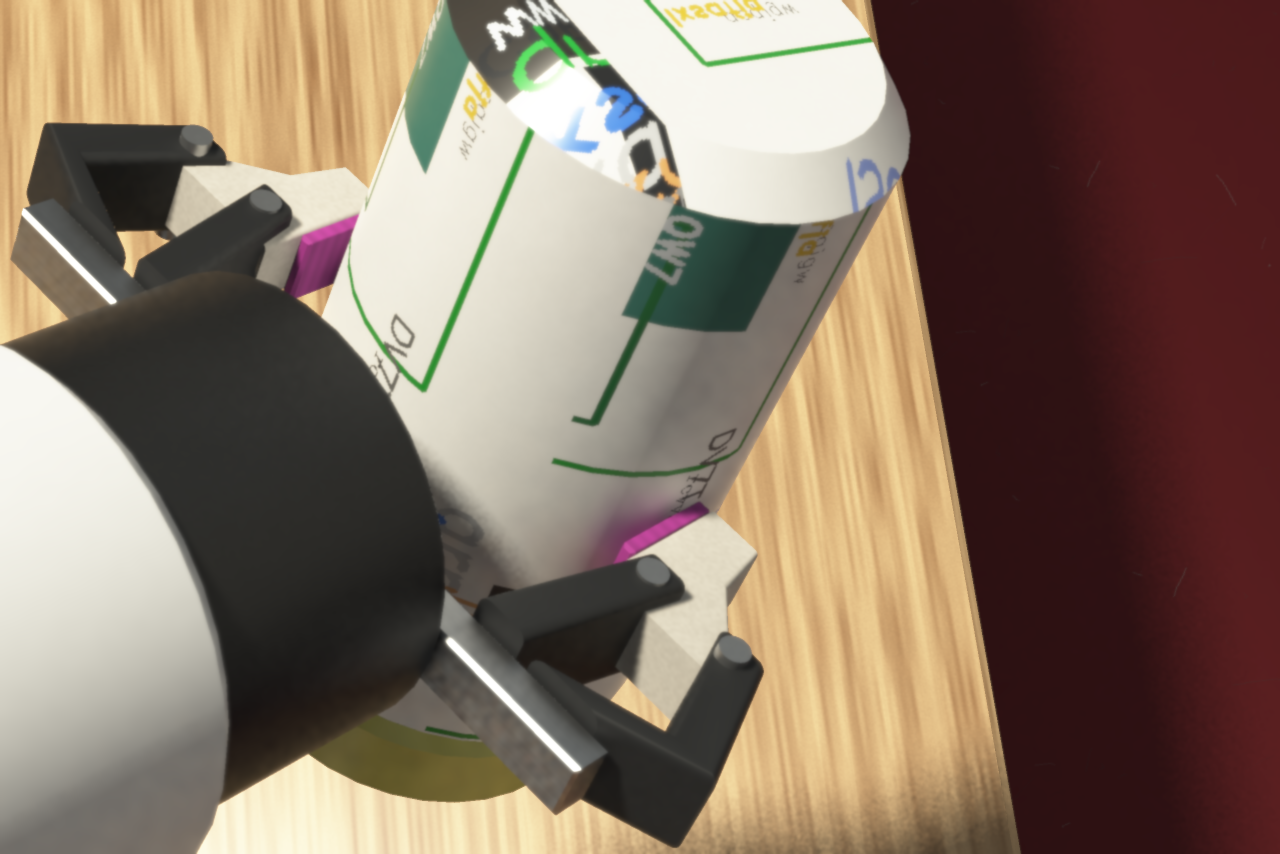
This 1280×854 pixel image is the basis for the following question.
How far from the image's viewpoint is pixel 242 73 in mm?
654

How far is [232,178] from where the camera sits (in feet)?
1.174

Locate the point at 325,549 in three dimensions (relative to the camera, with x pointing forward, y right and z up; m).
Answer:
(0.290, -0.036, -0.014)

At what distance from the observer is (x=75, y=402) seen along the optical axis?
27.4cm

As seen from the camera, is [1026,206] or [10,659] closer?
[10,659]

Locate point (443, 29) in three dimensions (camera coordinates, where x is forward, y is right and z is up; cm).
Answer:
(31.3, -2.4, 4.9)

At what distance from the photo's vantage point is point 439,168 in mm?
314

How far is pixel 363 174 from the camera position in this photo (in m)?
0.640

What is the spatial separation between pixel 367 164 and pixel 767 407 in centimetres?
32.0

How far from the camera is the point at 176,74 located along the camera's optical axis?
0.654 m

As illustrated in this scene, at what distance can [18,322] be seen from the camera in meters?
0.626

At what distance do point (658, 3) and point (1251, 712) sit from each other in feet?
3.209

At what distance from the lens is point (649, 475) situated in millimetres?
333

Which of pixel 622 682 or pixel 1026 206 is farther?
pixel 1026 206

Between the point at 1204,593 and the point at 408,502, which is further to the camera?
the point at 1204,593

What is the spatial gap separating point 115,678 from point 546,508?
8.3 centimetres

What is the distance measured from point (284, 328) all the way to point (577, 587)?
5.0 cm

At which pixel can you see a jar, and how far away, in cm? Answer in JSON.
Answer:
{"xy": [598, 285], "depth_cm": 30.9}
